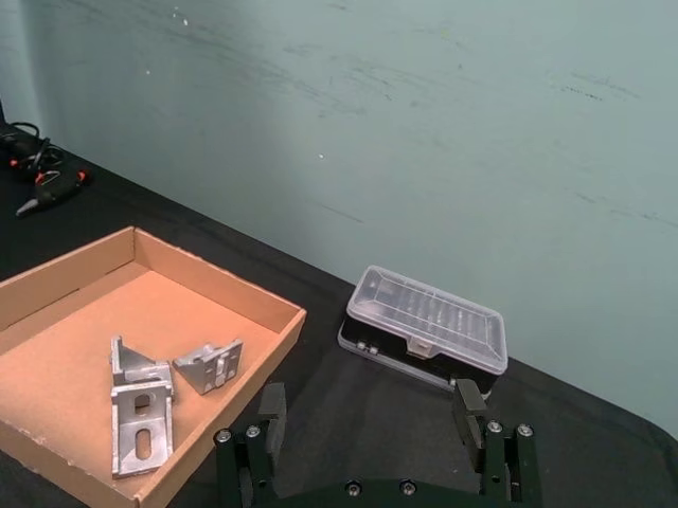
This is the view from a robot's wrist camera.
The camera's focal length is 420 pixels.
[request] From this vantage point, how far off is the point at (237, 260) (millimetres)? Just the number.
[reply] 486
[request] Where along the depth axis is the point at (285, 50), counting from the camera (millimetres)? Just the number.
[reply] 699
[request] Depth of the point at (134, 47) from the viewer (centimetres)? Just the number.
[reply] 81.4
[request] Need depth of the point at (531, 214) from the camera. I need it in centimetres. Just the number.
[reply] 64.8
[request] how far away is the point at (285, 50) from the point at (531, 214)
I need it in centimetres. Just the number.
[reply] 48.3
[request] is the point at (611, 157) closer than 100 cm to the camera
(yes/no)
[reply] yes
